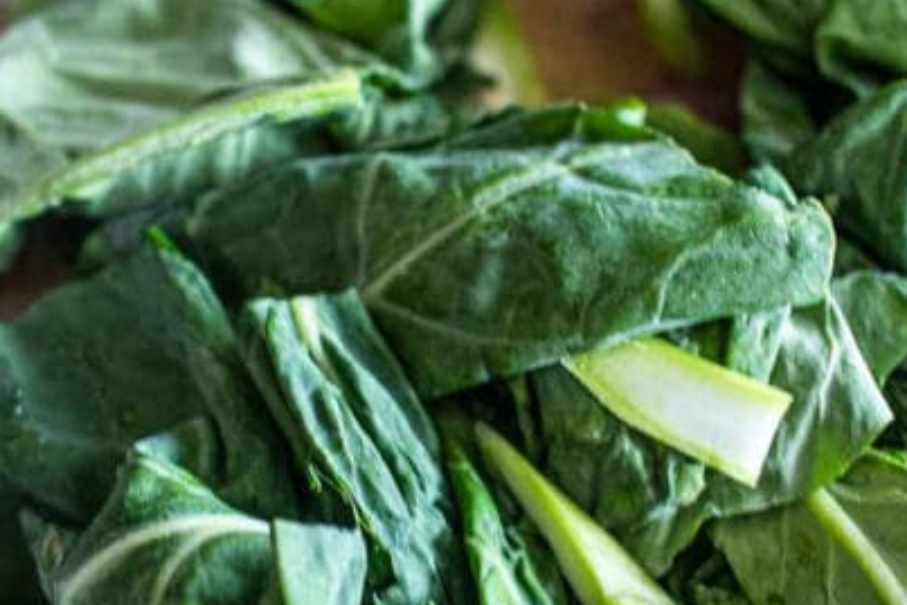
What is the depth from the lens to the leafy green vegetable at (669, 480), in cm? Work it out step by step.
Edges: (524, 442), (906, 322)
Real size parallel to the image plane ~ 6.9 cm
Size in pixels = sqrt((906 - 524)**2 + (442 - 322)**2) = 400 px
Focal length ~ 2840 px
Depth = focal length * real size / size in pixels = 2840 * 6.9 / 400 = 49.0 cm
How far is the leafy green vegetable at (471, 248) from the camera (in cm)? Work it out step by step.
Edges: (212, 269), (819, 208)
Real size parallel to the image plane ~ 10.4 cm
Size in pixels = sqrt((819 - 212)**2 + (269 - 208)**2) = 610 px
Depth = focal length * real size / size in pixels = 2840 * 10.4 / 610 = 48.4 cm
